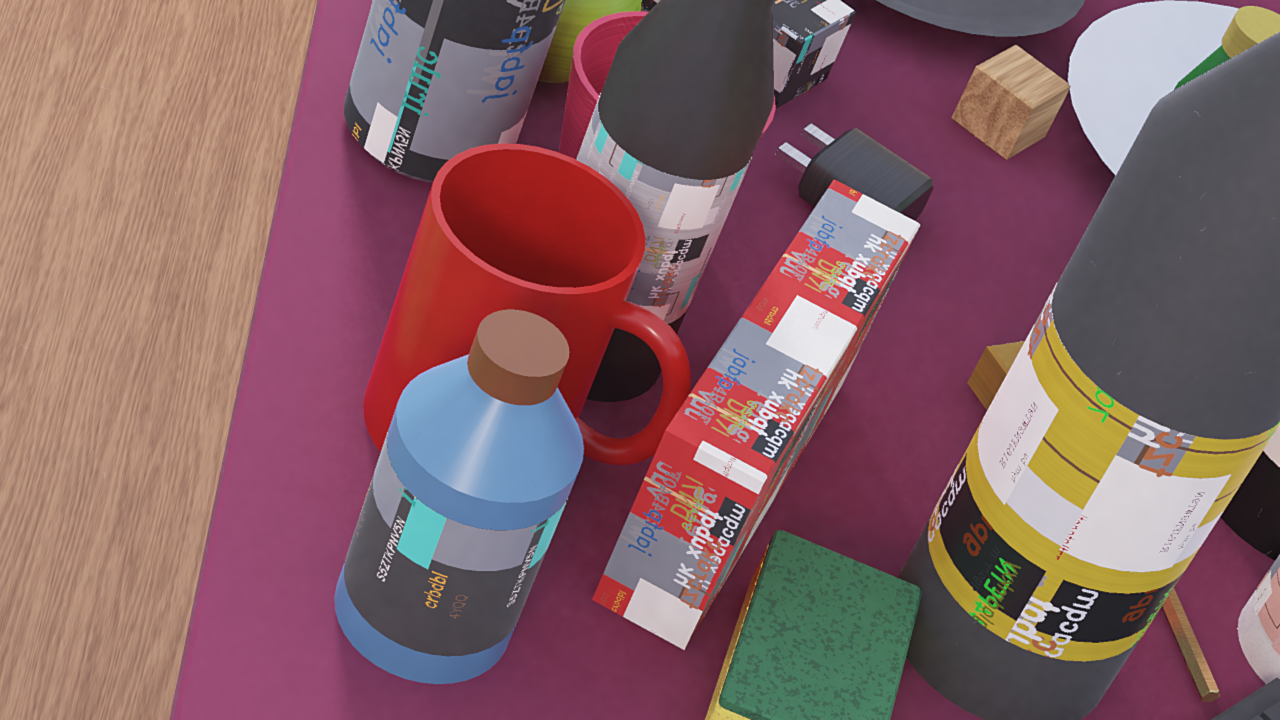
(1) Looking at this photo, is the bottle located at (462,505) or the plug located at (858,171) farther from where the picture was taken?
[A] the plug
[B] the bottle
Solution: A
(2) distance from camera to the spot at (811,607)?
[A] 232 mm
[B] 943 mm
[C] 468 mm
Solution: B
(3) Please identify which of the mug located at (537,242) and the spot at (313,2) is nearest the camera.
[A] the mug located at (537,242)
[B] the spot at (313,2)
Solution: A
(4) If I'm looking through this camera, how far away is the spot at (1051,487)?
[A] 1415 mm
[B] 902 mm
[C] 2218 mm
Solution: B
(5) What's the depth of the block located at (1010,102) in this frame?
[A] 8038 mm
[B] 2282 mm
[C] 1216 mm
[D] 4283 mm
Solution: C
